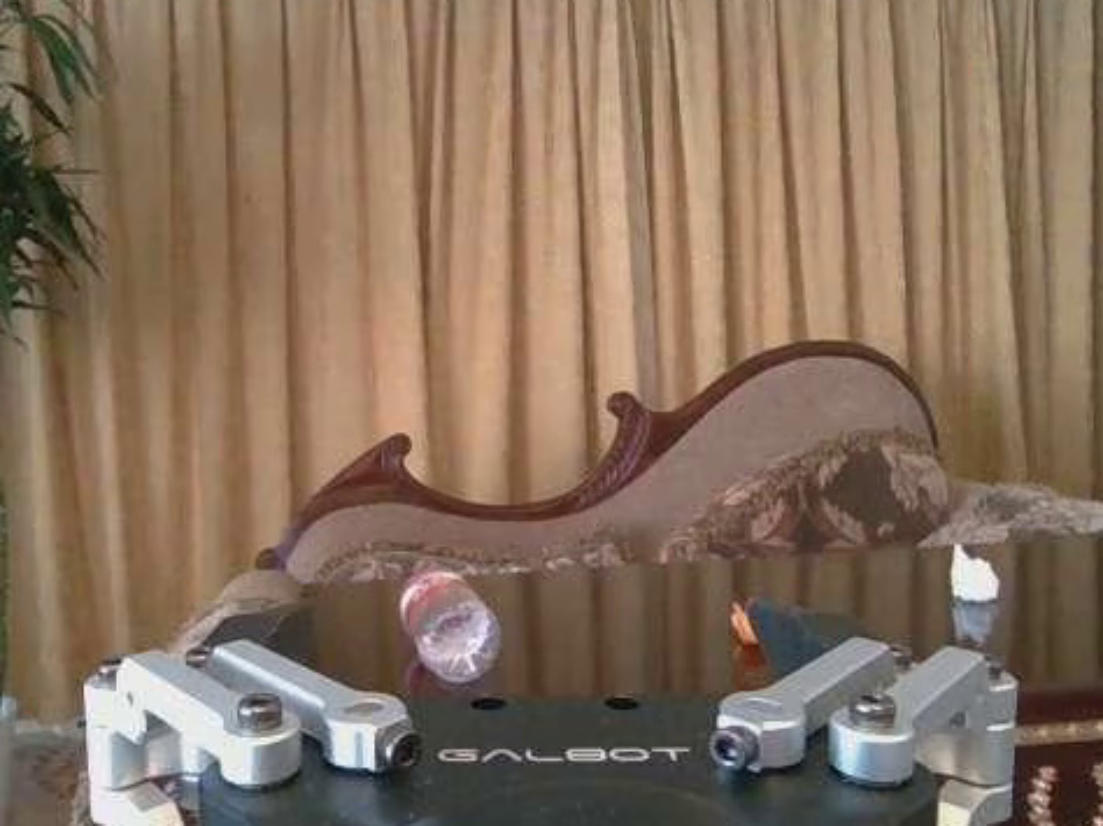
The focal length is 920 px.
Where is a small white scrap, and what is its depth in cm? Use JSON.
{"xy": [973, 578], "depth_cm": 85.8}
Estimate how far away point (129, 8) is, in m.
2.64
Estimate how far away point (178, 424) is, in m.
2.70
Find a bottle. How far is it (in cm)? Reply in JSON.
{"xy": [450, 624], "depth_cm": 70.9}
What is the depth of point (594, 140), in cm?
277.6
